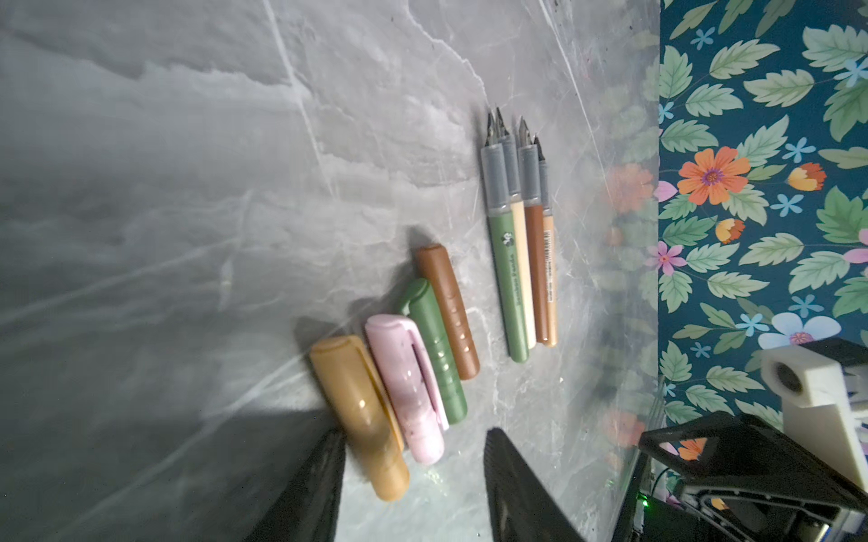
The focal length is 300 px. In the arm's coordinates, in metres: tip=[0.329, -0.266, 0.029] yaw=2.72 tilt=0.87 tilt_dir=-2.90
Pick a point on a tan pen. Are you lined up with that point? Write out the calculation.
Tan pen: pixel (544, 166)
Spot straight below the gripper: (397, 440)
Error right in the picture ≈ 0.113 m
Error up in the picture ≈ 0.113 m
Picture right, in the arm's axes = (cos(yaw), sin(yaw)) = (cos(2.72), sin(2.72)) = (-0.912, 0.409)
Picture up, in the arm's axes = (-sin(yaw), cos(yaw)) = (-0.409, -0.912)
Move = error right × picture right + error up × picture up = 0.113 × (-0.912, 0.409) + 0.113 × (-0.409, -0.912) = (-0.149, -0.057) m
Goal = tip + move = (0.329, -0.266) + (-0.149, -0.057) = (0.180, -0.323) m
Length of the move = √((-0.149)² + (-0.057)²) = 0.160 m
Lined up (within 0.02 m)? 0.160 ≥ 0.02, so no
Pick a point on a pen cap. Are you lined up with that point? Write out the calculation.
Pen cap: pixel (342, 362)
Spot straight below the gripper: (397, 440)
Error right in the picture ≈ -0.021 m
Error up in the picture ≈ 0.028 m
Picture right, in the arm's axes = (cos(yaw), sin(yaw)) = (cos(2.72), sin(2.72)) = (-0.912, 0.409)
Picture up, in the arm's axes = (-sin(yaw), cos(yaw)) = (-0.409, -0.912)
Move = error right × picture right + error up × picture up = -0.021 × (-0.912, 0.409) + 0.028 × (-0.409, -0.912) = (0.008, -0.034) m
Goal = tip + move = (0.329, -0.266) + (0.008, -0.034) = (0.337, -0.300) m
Length of the move = √(0.008² + (-0.034)²) = 0.035 m
Lined up (within 0.02 m)? 0.035 ≥ 0.02, so no
